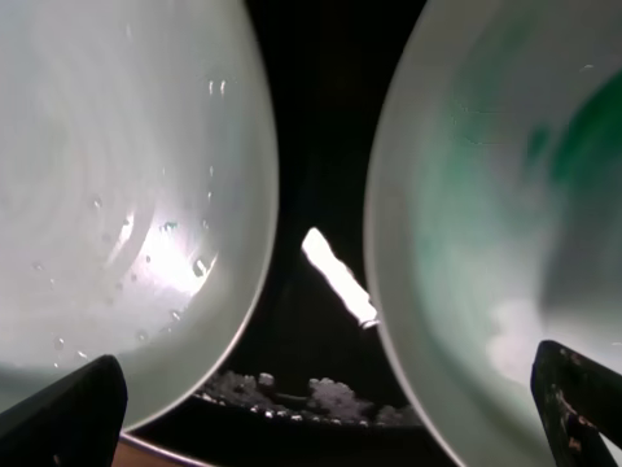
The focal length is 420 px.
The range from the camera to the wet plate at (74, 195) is 5 inches.
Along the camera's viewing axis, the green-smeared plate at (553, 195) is 4 inches out.
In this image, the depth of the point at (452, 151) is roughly 4 inches.
